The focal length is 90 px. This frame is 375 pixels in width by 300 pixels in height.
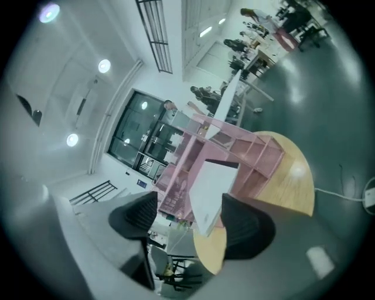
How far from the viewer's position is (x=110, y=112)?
9.734 ft

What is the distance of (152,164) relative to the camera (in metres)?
3.710

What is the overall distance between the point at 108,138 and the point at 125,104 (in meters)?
1.820

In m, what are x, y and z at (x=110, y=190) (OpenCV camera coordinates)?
(-3.440, 1.750, 2.949)

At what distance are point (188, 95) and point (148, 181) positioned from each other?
4.001 metres

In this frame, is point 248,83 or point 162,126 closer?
point 248,83

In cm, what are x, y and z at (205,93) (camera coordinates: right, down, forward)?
(45.0, -147.8, 203.9)

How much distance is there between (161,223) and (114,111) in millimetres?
5485

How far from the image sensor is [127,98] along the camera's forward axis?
3293mm

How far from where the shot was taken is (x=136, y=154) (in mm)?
3673

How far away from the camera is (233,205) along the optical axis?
0.075 m

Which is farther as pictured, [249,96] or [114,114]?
[114,114]

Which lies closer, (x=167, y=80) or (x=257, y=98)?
(x=257, y=98)

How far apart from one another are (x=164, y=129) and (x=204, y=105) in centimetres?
197.9

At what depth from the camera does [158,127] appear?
3.641 meters

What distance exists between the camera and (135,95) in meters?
3.519

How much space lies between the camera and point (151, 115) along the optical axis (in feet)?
11.903
